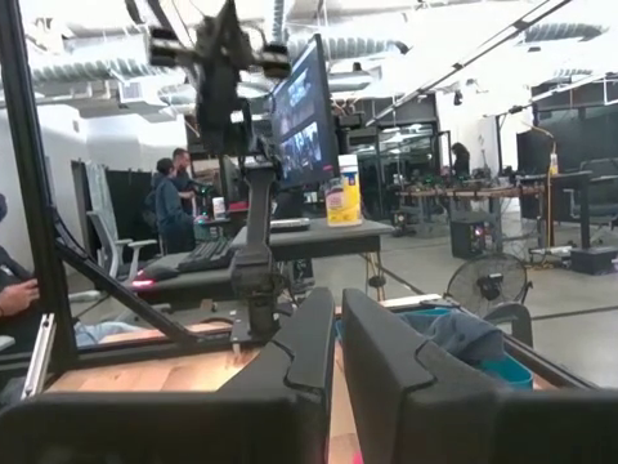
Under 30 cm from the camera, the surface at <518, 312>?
No

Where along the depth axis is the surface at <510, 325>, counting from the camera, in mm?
The surface at <510, 325> sits about 713 mm away.

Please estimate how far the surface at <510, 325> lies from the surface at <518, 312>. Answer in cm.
About 2.5 cm apart.

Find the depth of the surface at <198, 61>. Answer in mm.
Around 527 mm.

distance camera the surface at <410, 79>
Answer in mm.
Somewhere near 4918 mm.

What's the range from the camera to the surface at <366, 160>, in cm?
Its depth is about 525.4 cm.

